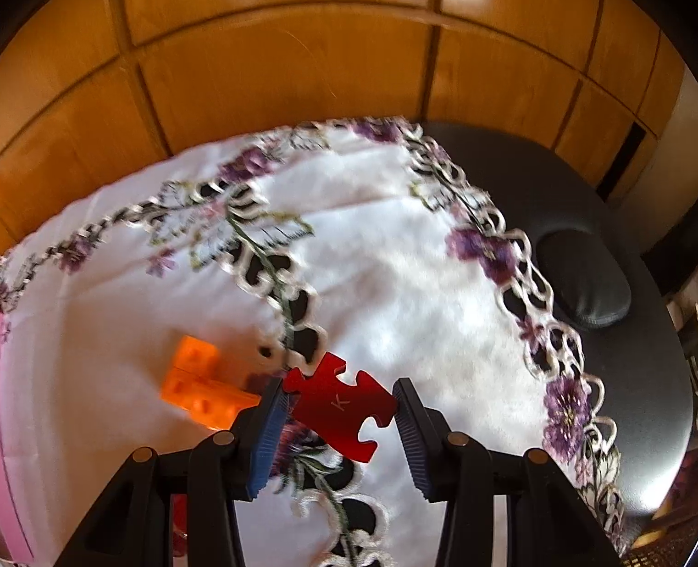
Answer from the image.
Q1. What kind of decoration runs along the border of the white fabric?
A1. It has embroidered purple flowers and leaves with looping cut-out edging.

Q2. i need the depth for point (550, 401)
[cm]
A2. 13.5

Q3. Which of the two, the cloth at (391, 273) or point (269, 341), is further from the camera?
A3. cloth at (391, 273)

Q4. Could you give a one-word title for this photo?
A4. Gripper

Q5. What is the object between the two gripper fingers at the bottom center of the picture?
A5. It is a red jigsaw puzzle piece.

